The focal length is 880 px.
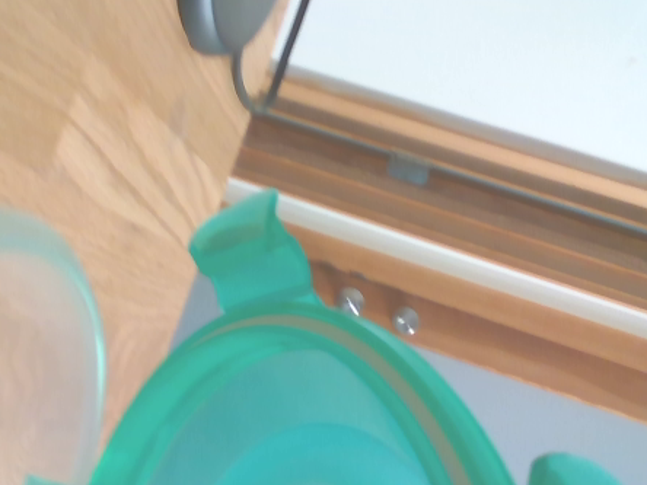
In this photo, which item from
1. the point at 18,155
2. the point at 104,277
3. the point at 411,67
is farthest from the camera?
the point at 411,67

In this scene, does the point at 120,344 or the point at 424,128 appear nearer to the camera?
the point at 120,344

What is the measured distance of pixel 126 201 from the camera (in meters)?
0.443

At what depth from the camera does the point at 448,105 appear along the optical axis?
0.801 meters

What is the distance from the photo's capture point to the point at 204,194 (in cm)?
57.9

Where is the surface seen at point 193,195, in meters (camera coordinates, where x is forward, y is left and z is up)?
(0.554, 0.082, 0.030)

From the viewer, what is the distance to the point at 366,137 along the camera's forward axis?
0.849m

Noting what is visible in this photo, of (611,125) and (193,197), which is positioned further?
(611,125)

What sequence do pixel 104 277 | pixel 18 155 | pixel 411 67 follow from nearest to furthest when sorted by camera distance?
pixel 18 155
pixel 104 277
pixel 411 67

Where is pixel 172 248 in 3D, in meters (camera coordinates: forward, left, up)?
(0.547, 0.094, -0.004)

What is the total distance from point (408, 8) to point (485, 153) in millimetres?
174

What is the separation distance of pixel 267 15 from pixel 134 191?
0.152 metres

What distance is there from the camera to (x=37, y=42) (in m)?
0.306

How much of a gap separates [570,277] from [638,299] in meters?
0.071

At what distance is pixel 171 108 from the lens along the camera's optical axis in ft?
1.518

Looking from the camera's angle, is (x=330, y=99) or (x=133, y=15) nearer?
(x=133, y=15)

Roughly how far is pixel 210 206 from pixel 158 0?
0.711 feet

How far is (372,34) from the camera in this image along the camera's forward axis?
0.748m

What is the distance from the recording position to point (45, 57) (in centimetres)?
31.6

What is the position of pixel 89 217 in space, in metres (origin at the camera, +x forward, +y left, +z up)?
(0.405, 0.108, 0.011)

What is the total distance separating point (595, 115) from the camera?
0.766 metres

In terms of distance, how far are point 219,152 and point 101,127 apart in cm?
19.4

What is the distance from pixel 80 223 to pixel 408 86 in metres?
0.456
